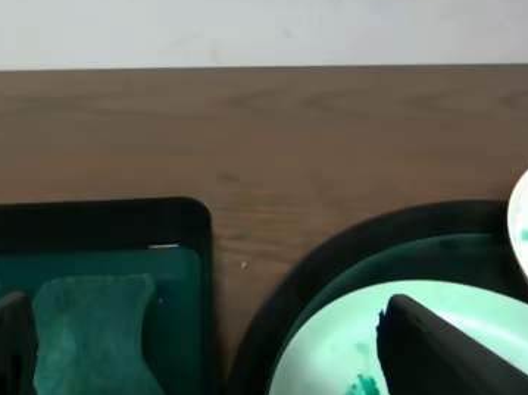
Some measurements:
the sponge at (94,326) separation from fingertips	18.4 cm
